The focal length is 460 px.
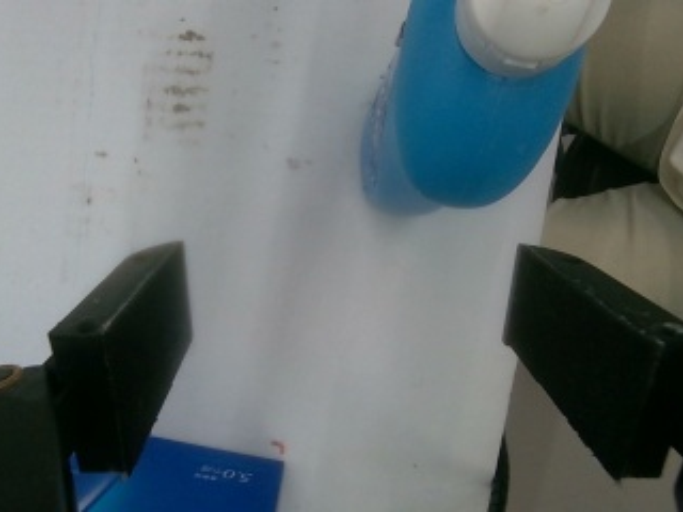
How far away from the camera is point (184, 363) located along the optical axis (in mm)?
302

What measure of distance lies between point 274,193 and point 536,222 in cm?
16.8

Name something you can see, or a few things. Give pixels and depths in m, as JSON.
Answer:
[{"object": "bottle", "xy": [464, 118], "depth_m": 0.131}]

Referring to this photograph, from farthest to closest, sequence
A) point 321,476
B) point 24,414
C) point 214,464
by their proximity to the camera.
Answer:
point 321,476
point 214,464
point 24,414

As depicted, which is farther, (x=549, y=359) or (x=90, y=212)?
(x=90, y=212)

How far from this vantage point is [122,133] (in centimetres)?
28.9

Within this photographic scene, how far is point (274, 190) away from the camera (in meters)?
0.296

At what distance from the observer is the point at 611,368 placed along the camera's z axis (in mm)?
77

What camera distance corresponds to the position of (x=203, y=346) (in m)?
0.302

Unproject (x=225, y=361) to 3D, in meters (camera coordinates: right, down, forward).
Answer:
(-0.078, 0.070, 0.303)

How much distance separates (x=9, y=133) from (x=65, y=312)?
0.124 meters

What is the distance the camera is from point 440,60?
0.127 metres

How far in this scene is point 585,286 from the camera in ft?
0.279

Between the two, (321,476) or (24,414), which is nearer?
(24,414)

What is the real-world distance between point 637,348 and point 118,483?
27.2 cm

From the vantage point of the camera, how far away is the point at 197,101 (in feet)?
0.951

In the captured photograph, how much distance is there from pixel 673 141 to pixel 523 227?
241mm

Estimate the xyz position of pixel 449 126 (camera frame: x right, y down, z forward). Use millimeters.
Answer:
(30, -37, 135)
